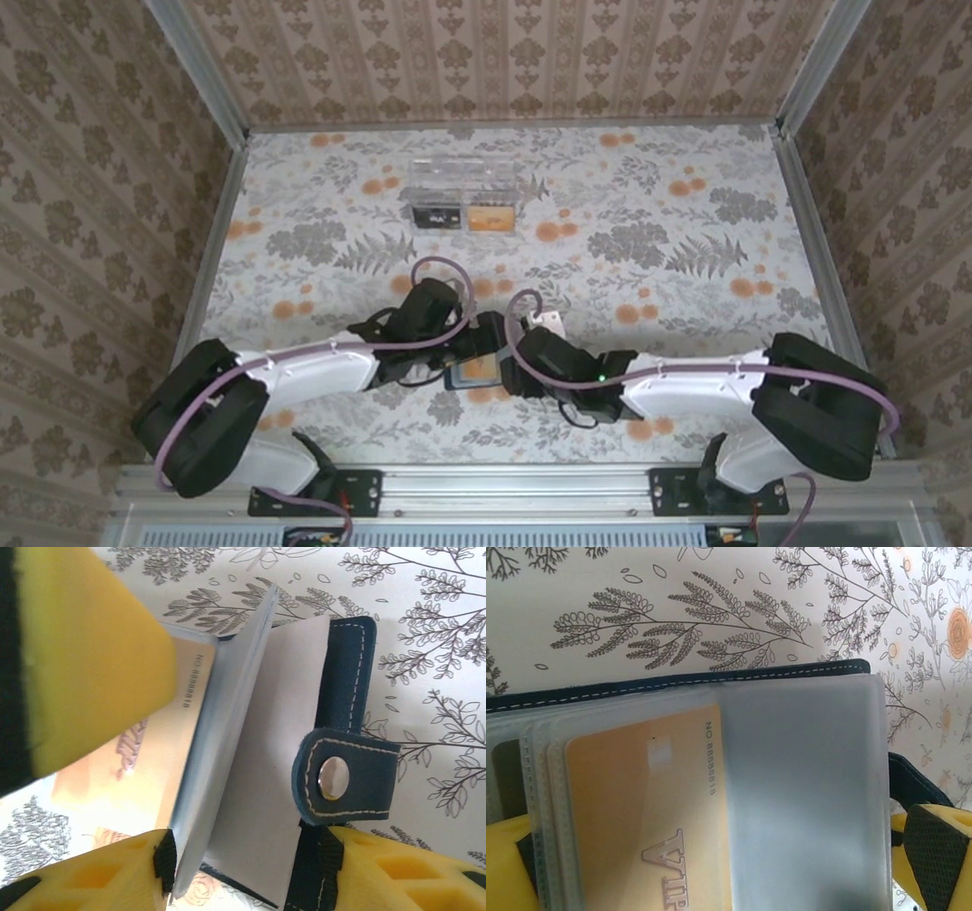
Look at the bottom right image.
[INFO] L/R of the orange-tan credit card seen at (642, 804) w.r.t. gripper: Left.
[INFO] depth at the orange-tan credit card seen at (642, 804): 0.101m.
